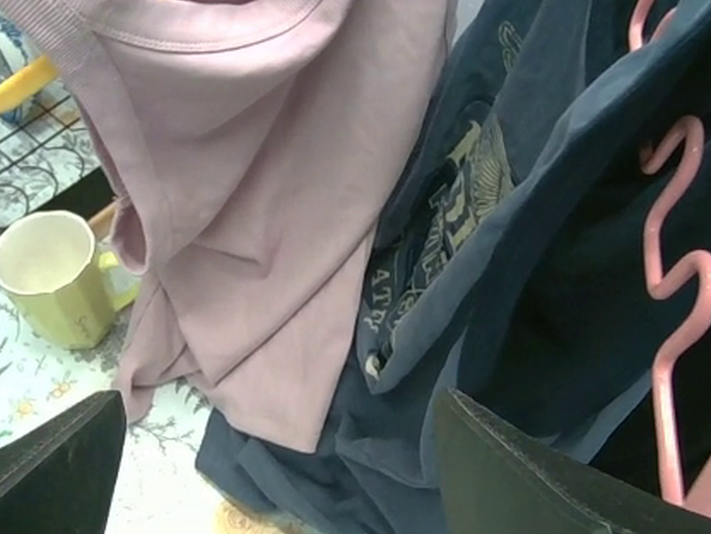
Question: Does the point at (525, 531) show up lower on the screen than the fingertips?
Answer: Yes.

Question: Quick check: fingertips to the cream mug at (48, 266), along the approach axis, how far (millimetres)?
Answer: Still 306 millimetres.

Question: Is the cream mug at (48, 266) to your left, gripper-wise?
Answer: Yes.

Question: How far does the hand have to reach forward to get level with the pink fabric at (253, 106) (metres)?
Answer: Approximately 0.25 metres.

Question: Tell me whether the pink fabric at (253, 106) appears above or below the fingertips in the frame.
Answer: The pink fabric at (253, 106) appears above the fingertips in the frame.

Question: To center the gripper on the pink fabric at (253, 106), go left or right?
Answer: The pink fabric at (253, 106)? left.

